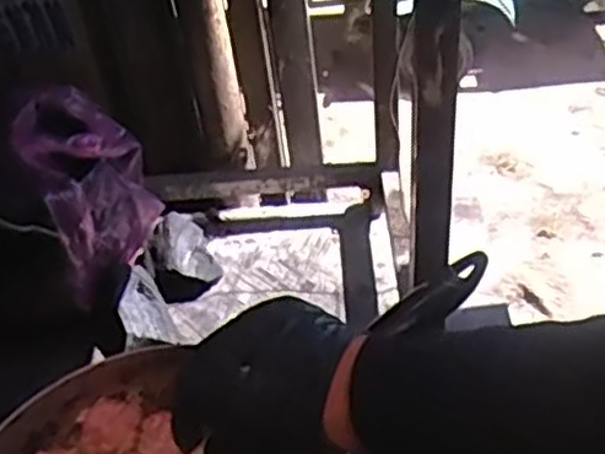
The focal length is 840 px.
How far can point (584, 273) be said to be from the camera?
127.7 cm

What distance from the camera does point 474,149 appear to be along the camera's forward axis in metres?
1.549

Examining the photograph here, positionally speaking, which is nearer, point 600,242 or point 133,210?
point 133,210

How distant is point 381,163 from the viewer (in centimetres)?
111.3

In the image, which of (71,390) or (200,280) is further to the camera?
(200,280)

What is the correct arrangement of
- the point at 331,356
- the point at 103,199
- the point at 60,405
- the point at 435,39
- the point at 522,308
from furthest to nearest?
1. the point at 522,308
2. the point at 103,199
3. the point at 60,405
4. the point at 435,39
5. the point at 331,356

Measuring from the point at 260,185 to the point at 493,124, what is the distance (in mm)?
640

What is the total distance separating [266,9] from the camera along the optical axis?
1.069m

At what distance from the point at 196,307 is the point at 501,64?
1.085m

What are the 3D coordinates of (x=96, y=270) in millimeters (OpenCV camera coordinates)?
(-245, 52, 1011)

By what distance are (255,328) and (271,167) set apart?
0.714m

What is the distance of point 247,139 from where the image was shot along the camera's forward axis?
1160 millimetres

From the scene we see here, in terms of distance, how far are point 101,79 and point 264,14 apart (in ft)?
0.792

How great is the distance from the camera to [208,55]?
1076 mm

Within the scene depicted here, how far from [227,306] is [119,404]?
39.4 cm

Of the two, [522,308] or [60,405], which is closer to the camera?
[60,405]

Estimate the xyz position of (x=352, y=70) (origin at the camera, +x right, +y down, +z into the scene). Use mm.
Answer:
(113, -352, 1874)

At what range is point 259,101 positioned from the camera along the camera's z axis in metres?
1.143

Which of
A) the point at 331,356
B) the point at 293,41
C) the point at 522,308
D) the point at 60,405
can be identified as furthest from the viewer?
the point at 522,308

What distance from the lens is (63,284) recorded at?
101.3 centimetres

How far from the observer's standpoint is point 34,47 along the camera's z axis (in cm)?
111.4

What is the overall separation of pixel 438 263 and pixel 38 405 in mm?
335

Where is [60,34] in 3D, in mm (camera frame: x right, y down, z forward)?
(-312, -249, 1099)
